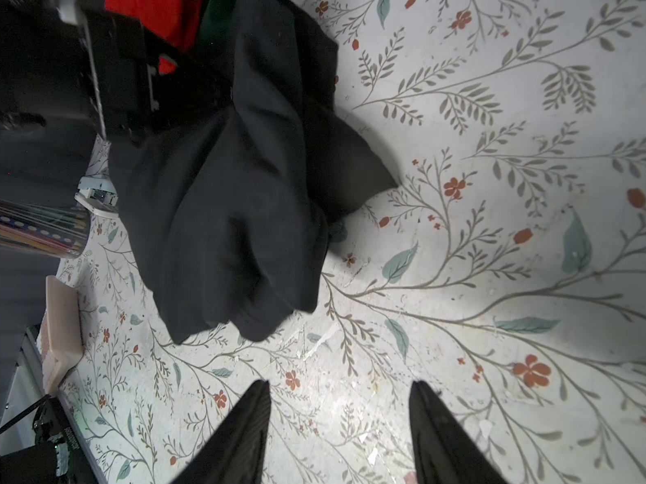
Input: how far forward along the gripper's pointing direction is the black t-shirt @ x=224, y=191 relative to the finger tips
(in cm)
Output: 13.1 cm
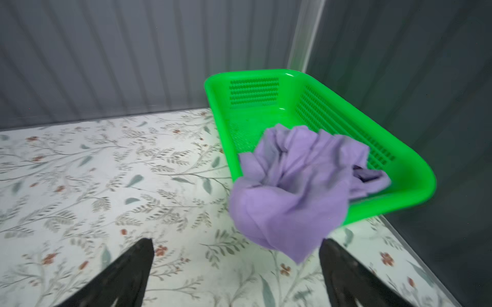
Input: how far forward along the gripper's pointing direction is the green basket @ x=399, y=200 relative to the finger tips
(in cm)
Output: 8.5 cm
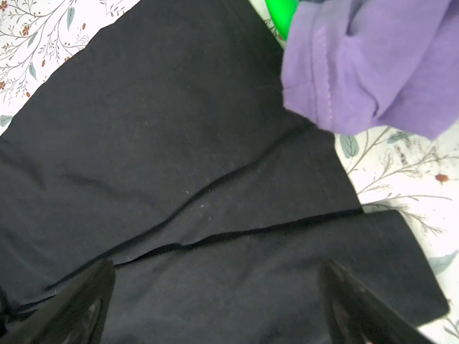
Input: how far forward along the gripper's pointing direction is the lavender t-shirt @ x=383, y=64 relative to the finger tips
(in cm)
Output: 2.4 cm
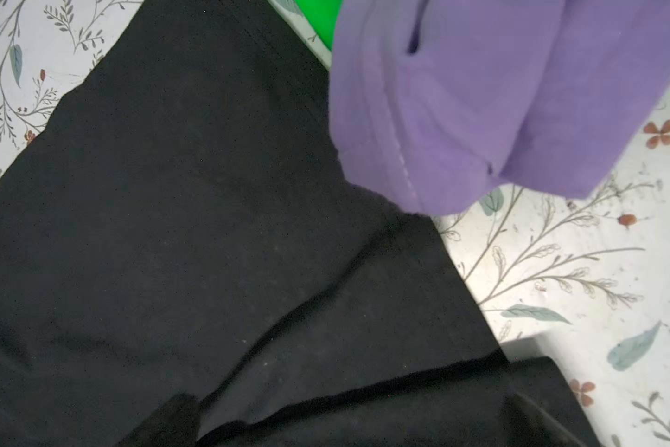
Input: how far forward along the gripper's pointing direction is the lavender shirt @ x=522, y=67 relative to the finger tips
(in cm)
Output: 1.6 cm
